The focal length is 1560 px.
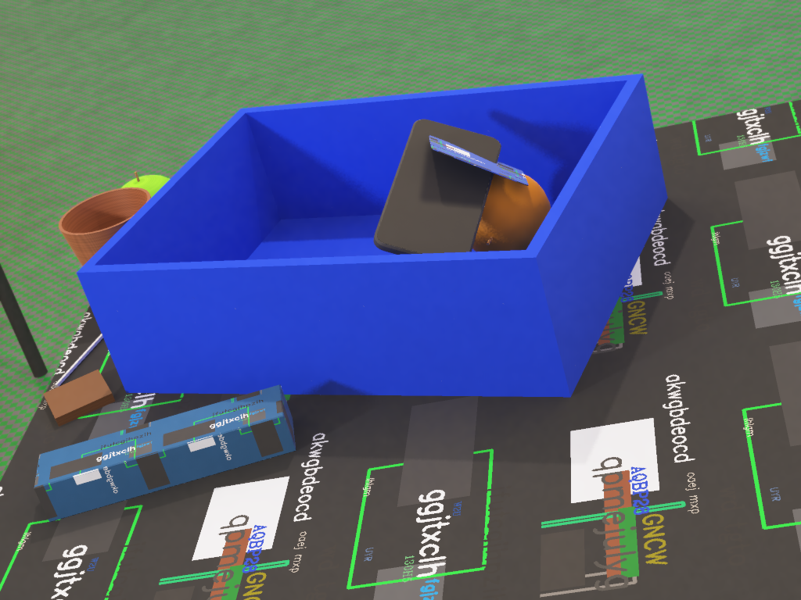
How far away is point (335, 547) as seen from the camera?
1.065 m

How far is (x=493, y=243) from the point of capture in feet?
4.283

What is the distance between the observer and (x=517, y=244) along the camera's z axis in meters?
1.303

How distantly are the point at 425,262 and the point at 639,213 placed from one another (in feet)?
0.835

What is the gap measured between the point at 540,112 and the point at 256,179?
297 millimetres

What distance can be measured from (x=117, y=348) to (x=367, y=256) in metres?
0.263

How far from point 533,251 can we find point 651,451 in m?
0.162

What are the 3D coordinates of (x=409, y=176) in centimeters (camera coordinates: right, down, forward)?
(0.7, -10.1, 128.5)

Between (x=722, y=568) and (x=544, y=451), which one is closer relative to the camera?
(x=722, y=568)

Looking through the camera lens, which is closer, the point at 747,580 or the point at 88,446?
the point at 747,580

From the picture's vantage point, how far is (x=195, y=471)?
117.7 cm

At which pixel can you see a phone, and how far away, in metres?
(436,194), 1.277 metres

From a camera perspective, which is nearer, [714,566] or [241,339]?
[714,566]

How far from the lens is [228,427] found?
1169 millimetres

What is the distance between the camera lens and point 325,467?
1151mm

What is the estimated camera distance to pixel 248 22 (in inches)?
181.70

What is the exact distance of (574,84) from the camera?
1335 millimetres

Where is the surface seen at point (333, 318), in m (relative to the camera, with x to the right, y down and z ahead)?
(-0.051, 0.014, 1.191)
